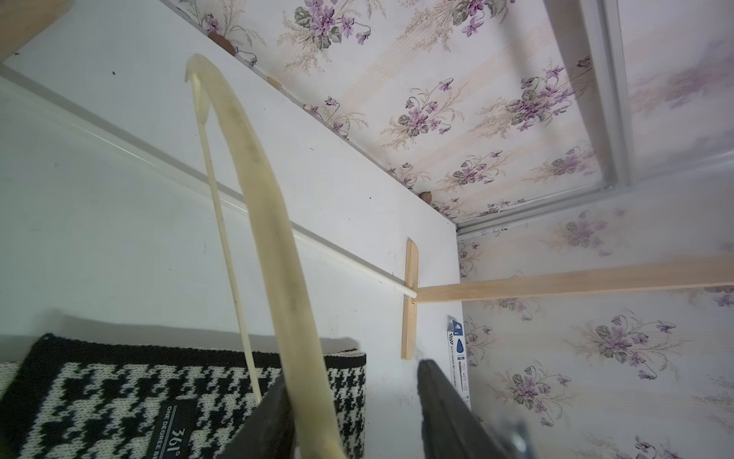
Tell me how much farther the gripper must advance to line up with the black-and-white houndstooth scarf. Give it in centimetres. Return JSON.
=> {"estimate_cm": 5.2}
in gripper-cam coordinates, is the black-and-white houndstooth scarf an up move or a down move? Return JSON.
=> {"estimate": "down"}
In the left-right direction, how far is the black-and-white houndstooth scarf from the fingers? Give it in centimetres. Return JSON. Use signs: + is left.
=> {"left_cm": 20.8}
